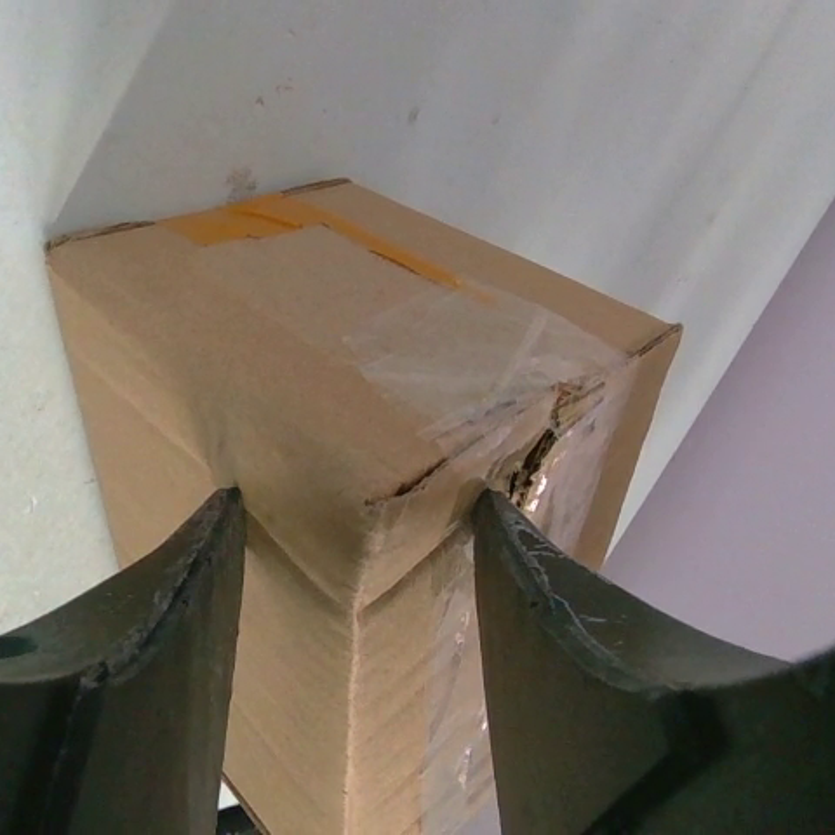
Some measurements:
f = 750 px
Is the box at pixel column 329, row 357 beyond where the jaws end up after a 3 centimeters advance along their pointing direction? No.
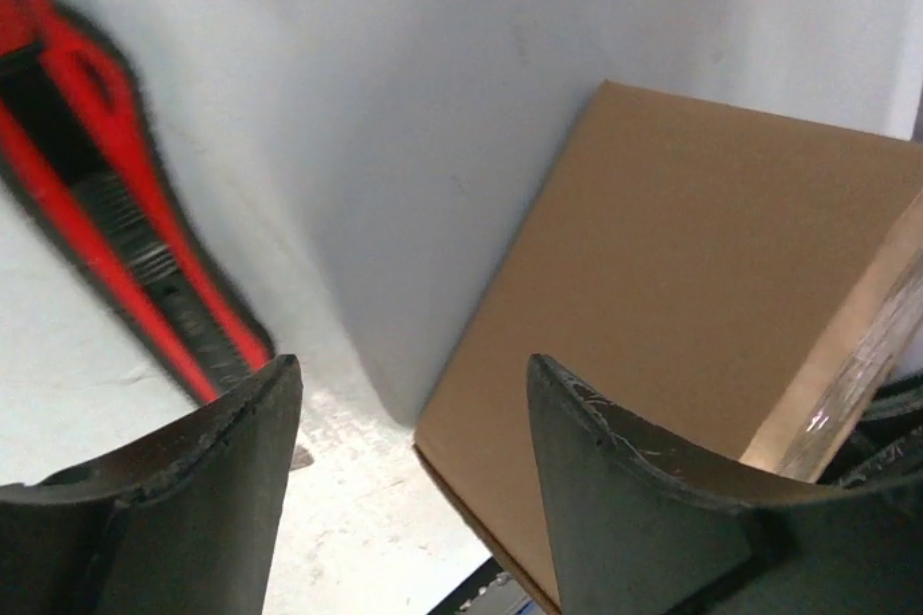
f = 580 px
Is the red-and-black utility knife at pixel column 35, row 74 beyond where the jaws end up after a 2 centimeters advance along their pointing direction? Yes.
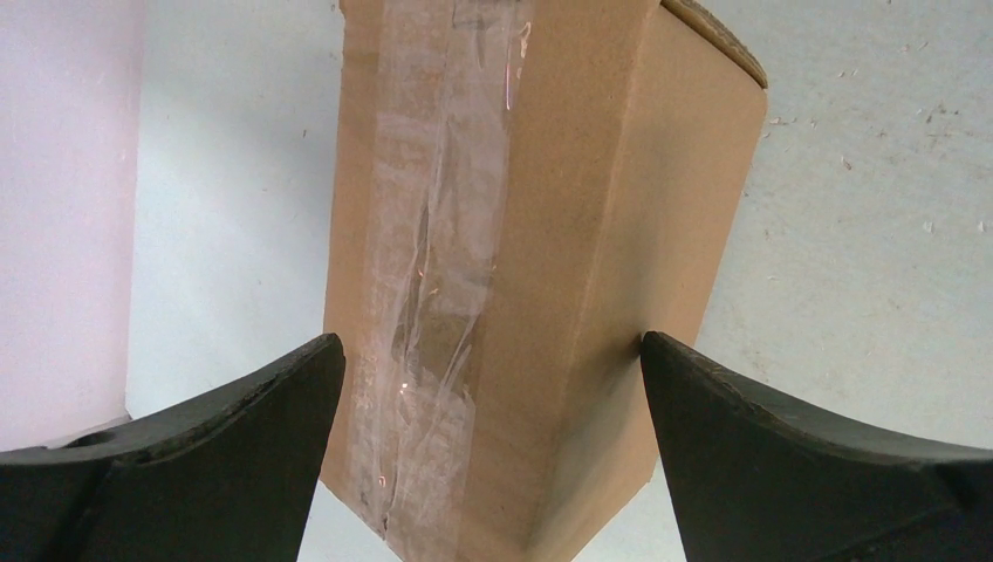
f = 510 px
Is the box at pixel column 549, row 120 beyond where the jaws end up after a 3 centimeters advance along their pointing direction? No.
